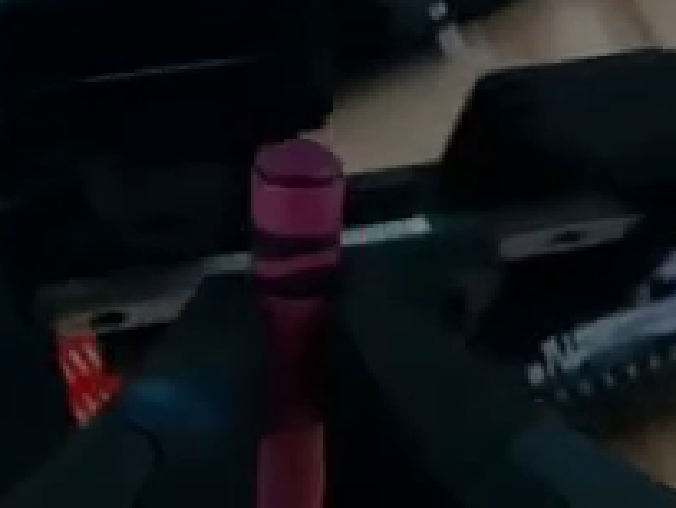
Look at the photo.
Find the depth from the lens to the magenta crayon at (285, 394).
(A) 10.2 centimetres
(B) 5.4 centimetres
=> (A)
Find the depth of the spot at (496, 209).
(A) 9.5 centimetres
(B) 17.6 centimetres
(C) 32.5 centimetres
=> (B)
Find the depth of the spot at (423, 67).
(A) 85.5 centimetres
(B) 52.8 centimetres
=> (B)
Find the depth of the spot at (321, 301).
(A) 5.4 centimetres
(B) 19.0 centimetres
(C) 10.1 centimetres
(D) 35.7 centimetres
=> (C)
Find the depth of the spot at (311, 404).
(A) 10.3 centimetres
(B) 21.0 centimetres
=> (A)
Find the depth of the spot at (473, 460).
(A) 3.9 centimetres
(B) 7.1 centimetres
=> (B)
